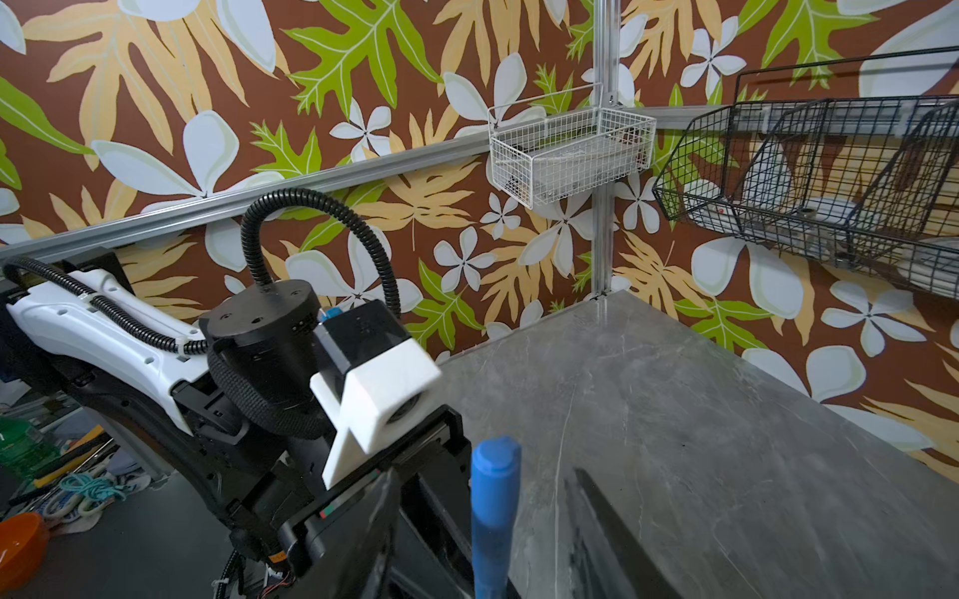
how to center the jaws on the blue cap at (497, 456)? left or right, up or down, how much
Report lengths in cm. Right: 0.5 cm, up: 1.5 cm
